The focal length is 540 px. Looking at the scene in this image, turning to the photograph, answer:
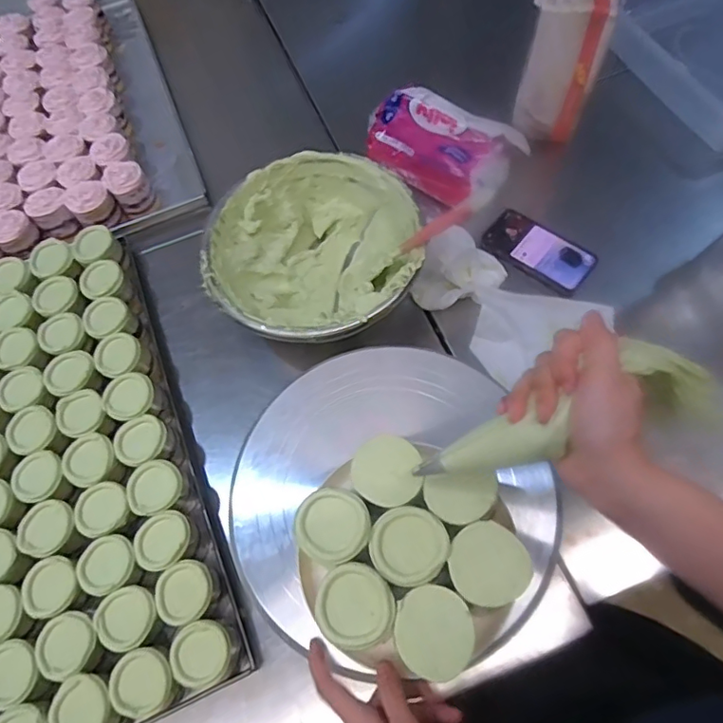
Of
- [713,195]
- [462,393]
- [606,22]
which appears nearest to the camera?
[462,393]

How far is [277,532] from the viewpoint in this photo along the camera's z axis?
48.5cm

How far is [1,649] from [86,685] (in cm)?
10.1

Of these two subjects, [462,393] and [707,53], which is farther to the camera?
[707,53]

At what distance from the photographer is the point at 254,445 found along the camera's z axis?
1.724ft

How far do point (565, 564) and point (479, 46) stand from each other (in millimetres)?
1206

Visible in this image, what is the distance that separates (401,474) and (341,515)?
57 millimetres

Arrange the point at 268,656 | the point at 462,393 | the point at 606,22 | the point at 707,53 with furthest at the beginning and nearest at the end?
1. the point at 707,53
2. the point at 606,22
3. the point at 268,656
4. the point at 462,393

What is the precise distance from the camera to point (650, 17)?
0.923 meters

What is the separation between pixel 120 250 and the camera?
728 mm

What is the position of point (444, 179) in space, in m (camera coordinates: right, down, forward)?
(0.116, -0.255, 0.757)

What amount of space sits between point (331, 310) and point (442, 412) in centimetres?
27.9

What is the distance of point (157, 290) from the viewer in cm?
76.2

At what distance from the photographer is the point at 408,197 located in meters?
0.669

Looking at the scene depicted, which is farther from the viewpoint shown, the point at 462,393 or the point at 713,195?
the point at 713,195

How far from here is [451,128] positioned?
0.735 meters

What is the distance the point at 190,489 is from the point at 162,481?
4.6 cm

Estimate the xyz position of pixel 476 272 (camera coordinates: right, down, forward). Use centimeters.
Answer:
(15.1, -11.6, 70.8)

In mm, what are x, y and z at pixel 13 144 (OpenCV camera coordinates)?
(-522, -325, 810)

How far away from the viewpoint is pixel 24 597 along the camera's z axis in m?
0.549

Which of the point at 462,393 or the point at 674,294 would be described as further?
the point at 674,294

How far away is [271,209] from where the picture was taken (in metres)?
0.717

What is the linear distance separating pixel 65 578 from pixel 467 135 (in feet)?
2.338
